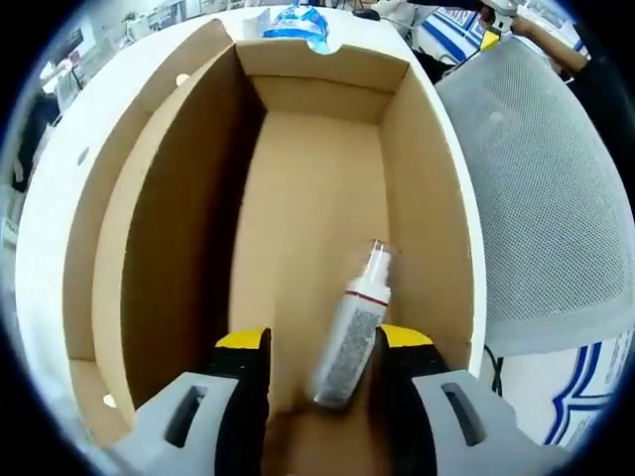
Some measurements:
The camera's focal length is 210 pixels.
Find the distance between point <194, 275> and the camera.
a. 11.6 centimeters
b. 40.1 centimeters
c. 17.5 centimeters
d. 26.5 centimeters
a

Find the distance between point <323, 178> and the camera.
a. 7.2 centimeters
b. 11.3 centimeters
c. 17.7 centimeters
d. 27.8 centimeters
c

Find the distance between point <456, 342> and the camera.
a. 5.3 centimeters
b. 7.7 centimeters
b

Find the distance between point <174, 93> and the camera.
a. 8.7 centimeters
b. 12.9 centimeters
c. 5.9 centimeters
b

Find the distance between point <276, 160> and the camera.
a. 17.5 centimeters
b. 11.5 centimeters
a

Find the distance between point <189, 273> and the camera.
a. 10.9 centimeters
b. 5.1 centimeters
a

